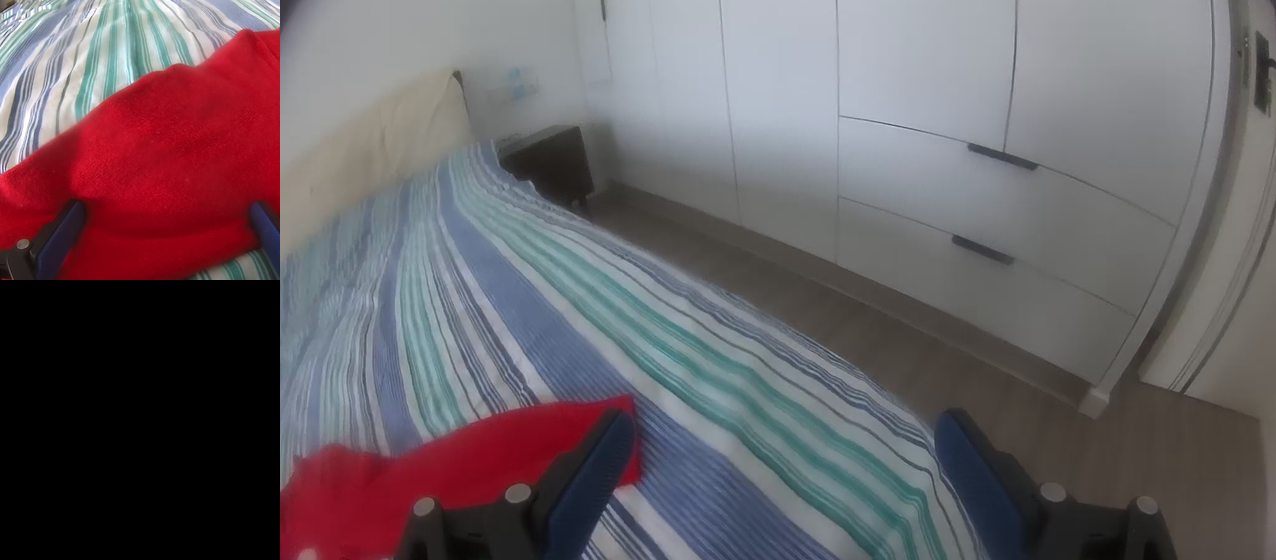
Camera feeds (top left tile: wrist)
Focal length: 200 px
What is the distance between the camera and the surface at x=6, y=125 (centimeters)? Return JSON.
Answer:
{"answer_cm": 13.1}
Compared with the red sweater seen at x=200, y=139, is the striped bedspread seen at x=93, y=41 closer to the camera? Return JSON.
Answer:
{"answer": false}
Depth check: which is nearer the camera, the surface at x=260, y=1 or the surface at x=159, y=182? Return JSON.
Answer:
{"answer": "surface at x=159, y=182"}
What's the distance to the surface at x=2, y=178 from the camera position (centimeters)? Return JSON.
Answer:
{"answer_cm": 8.9}
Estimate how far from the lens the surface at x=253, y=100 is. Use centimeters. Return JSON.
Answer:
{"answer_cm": 10.3}
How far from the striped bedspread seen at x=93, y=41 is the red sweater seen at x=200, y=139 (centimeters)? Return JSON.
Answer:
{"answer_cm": 15.6}
